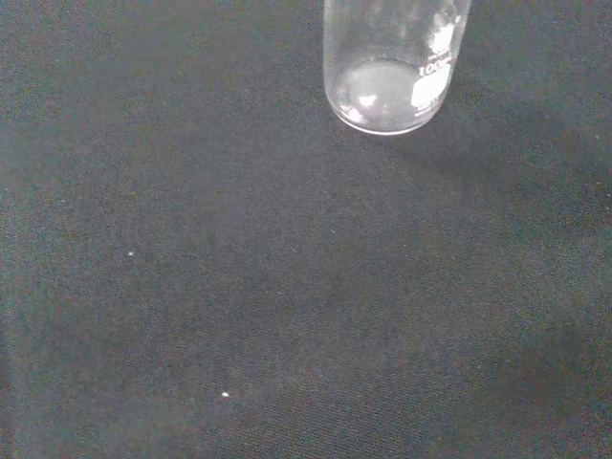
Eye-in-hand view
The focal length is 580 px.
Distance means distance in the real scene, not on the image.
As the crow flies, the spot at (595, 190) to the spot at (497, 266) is 5.5 cm.
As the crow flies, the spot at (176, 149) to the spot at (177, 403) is 10.5 cm.
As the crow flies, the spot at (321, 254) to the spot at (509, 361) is 7.3 cm.
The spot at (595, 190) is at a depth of 23.0 cm.
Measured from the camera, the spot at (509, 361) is 19.2 cm away.
